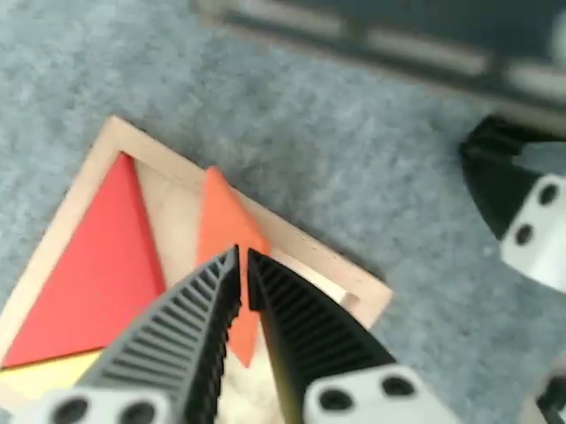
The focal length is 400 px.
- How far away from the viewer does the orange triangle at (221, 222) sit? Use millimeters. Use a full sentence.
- In this image, the depth of the orange triangle at (221, 222) is roughly 135 millimeters.
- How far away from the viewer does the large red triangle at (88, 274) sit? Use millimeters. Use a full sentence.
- In this image, the depth of the large red triangle at (88, 274) is roughly 148 millimeters.
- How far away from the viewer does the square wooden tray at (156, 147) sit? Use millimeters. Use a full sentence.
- In this image, the depth of the square wooden tray at (156, 147) is roughly 143 millimeters.
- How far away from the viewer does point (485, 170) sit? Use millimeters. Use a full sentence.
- In this image, the depth of point (485, 170) is roughly 126 millimeters.
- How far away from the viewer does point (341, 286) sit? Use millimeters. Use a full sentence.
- In this image, the depth of point (341, 286) is roughly 144 millimeters.
